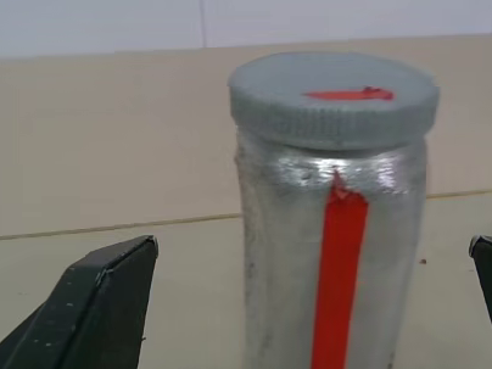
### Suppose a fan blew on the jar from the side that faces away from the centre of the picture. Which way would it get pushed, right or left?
left

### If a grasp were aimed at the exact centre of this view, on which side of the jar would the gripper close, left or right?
left

